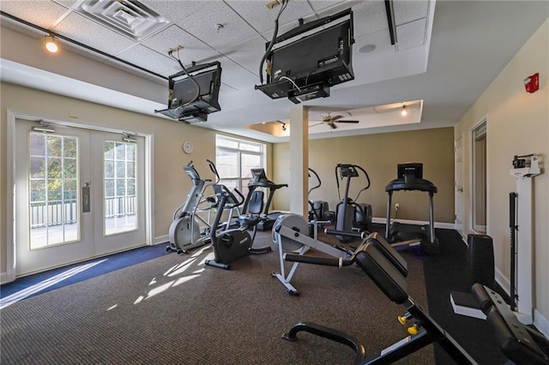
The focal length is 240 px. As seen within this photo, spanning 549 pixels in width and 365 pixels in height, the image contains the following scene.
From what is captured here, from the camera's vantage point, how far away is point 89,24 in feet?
7.98

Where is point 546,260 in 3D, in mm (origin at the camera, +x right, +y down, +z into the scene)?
(2217, 639, 1949)

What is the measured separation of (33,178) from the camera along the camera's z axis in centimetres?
336

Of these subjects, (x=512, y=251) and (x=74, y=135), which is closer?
(x=512, y=251)

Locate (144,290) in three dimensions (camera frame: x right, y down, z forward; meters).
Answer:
(-1.53, 1.28, 2.82)

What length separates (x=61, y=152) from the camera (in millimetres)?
3637

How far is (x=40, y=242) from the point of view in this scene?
343 centimetres

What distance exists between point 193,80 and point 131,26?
760 millimetres

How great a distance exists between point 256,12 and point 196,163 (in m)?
3.92

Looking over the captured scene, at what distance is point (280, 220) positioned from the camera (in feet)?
10.1

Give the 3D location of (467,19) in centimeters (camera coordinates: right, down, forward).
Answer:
(154, -130, 190)

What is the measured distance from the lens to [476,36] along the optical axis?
212cm

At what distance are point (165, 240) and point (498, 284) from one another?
541 cm

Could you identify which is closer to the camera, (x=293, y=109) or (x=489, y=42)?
(x=489, y=42)

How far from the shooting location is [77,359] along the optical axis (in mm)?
1765

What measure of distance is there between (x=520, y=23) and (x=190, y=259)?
4.64 metres

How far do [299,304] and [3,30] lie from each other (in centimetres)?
413

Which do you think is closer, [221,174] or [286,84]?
[286,84]

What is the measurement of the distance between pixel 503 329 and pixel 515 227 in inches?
69.1

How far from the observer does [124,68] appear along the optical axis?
3.42 m

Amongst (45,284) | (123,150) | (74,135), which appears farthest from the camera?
(123,150)

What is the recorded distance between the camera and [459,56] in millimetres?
2502

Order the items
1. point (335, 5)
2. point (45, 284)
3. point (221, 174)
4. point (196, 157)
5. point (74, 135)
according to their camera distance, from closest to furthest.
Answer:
point (335, 5) < point (45, 284) < point (74, 135) < point (196, 157) < point (221, 174)
